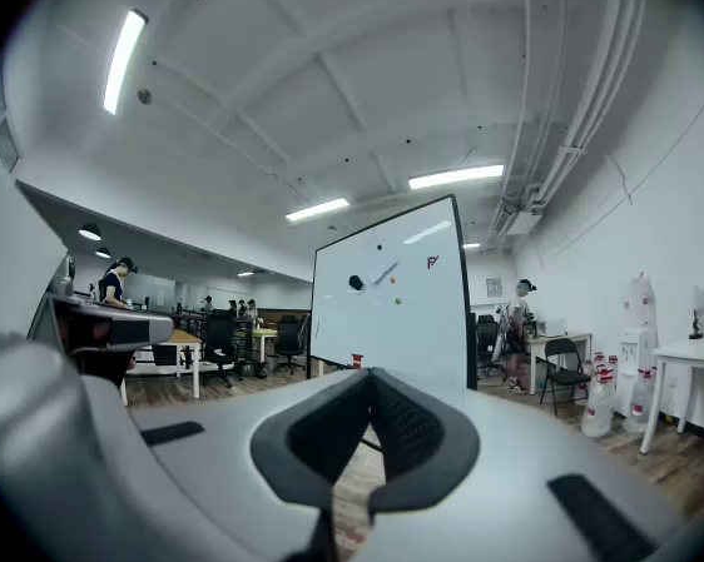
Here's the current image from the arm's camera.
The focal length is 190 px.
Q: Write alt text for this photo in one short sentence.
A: A wide-angle view past a black two-fingered gripper shows a whiteboard in a bright workspace with people and desks behind it.
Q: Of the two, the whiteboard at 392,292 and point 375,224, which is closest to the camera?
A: whiteboard at 392,292
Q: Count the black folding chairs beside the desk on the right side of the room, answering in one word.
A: One
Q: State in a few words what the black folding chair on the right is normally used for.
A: Sitting on
